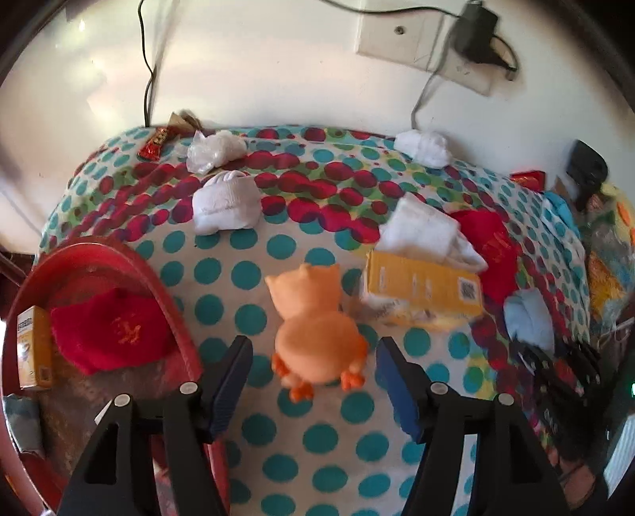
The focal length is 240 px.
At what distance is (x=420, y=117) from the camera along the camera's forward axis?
24.9 cm

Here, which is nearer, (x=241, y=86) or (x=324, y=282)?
(x=324, y=282)

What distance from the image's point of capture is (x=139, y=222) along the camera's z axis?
20.6 cm

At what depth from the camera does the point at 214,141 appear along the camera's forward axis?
0.21m

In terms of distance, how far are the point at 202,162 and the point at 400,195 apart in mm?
215

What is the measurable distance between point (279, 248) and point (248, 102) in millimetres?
213

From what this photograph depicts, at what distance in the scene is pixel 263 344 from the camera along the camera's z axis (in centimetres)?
16.7

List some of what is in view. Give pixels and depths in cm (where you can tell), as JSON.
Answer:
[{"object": "plastic bag", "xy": [214, 149], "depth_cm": 21.5}, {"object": "orange toy animal", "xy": [318, 330], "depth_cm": 13.1}, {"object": "red basin", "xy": [159, 286], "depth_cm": 14.1}, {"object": "red snack wrapper", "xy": [157, 143], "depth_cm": 24.2}, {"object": "small yellow box", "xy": [36, 349]}]

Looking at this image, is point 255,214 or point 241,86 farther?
point 241,86

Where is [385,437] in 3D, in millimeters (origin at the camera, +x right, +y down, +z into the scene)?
(52, 118, 142)

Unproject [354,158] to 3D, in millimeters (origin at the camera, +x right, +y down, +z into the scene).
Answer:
(48, -137, 261)

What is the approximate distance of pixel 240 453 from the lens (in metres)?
0.13

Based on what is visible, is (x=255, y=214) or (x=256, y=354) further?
(x=255, y=214)

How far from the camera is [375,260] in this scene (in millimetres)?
145

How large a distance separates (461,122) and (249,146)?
0.28 meters

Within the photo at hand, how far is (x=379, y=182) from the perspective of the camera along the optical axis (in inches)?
9.68

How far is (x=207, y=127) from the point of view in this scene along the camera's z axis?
0.28 metres

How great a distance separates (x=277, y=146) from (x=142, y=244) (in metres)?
0.19
